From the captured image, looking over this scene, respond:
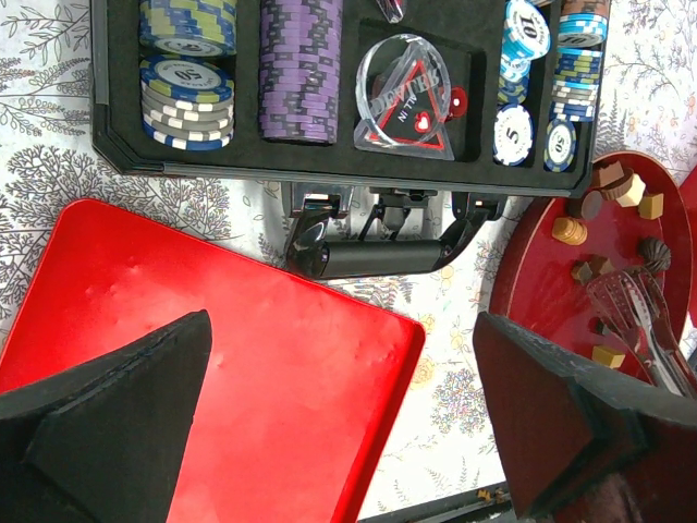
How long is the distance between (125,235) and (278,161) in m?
0.090

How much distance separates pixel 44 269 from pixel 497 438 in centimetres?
21.7

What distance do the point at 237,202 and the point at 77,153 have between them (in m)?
0.084

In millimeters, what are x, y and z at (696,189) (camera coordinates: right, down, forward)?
(382, -79, 508)

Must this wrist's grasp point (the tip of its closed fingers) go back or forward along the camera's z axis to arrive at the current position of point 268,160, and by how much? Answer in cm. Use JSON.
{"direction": "forward", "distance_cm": 7.7}

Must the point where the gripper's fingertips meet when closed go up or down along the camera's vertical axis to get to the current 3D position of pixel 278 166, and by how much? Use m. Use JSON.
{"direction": "up", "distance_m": 0.067}

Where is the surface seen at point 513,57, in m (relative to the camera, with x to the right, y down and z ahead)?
(0.106, -0.131, 0.300)

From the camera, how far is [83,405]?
78mm

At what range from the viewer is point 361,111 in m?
0.248

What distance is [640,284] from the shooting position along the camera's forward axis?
0.434 metres

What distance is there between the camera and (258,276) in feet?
0.937

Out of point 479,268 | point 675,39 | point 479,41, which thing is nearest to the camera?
point 479,41

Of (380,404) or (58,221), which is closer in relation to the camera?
(58,221)

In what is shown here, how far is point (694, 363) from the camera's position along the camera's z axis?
0.596 meters

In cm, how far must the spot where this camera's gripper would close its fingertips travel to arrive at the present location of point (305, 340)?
16.6

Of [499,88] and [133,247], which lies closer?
[133,247]

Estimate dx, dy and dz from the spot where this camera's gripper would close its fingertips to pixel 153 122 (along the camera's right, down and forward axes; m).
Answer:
(-0.080, -0.078, 0.047)

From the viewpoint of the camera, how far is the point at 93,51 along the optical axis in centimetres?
18.4

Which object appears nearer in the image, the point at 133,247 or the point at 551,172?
the point at 133,247

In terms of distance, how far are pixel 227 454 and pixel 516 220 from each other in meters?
0.289

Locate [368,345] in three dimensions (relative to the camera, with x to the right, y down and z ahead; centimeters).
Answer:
(1.4, 6.1, 33.6)

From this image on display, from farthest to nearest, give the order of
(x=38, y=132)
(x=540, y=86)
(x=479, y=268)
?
(x=479, y=268) → (x=540, y=86) → (x=38, y=132)

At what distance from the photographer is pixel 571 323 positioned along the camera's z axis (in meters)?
0.451

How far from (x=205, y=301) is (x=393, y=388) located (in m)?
0.160

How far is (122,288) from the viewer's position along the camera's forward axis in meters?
0.248

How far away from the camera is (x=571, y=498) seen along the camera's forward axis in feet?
0.284

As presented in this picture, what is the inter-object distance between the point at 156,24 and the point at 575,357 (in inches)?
7.50
